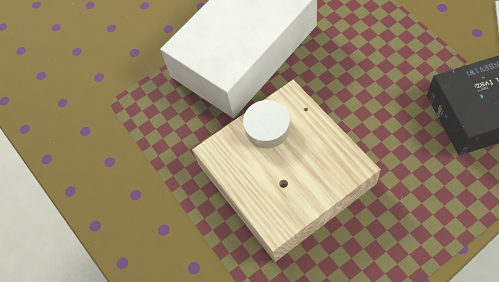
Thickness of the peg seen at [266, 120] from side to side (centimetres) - 4.8 cm
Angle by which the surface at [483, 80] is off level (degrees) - 0 deg
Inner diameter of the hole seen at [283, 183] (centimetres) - 0.9 cm
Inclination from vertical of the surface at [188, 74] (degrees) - 0 deg
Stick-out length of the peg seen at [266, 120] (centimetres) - 1.7 cm
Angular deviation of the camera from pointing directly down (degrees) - 27 deg
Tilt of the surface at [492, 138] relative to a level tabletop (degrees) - 90 deg
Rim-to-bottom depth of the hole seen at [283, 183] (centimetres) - 1.1 cm
